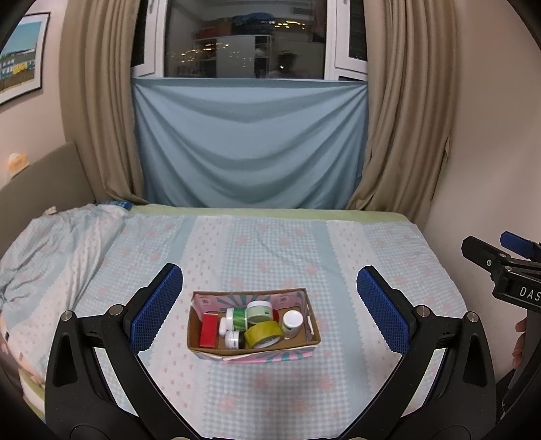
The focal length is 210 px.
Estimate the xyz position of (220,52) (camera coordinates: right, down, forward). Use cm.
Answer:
(-23.9, -77.2, 79.8)

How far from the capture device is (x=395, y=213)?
94.8 cm

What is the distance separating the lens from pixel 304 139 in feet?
3.31

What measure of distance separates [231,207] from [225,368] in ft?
3.11

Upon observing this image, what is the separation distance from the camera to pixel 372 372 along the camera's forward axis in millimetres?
370

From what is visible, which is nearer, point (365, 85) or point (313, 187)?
point (365, 85)

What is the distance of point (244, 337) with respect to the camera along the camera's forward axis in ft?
1.50

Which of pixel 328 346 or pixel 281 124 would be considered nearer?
pixel 328 346

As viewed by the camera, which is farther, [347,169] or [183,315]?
[347,169]

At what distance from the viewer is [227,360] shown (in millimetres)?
418

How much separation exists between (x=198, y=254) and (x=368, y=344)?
2.120 feet

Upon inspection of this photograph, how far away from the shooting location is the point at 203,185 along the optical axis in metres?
1.19

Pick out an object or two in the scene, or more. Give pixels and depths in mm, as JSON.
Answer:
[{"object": "bed", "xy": [304, 254], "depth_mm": 743}]

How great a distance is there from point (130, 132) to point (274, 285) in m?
1.06

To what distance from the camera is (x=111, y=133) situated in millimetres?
819

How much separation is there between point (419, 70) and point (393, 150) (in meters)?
0.39

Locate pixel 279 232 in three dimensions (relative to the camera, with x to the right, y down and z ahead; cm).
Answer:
(4.1, 9.3, 84.4)

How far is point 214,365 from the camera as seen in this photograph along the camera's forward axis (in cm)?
40.7
